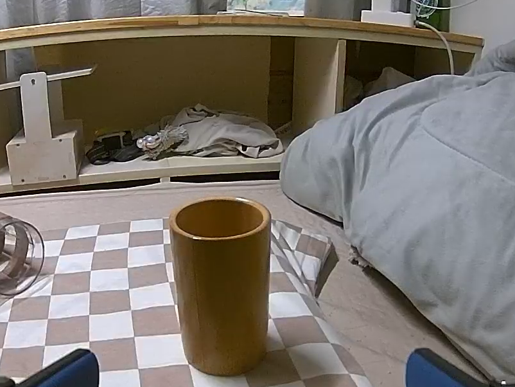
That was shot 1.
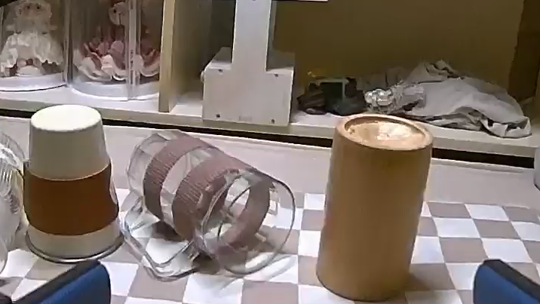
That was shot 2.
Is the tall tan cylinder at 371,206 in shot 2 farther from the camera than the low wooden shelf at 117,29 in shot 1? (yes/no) No
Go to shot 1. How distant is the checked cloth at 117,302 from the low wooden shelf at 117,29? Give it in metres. 0.531
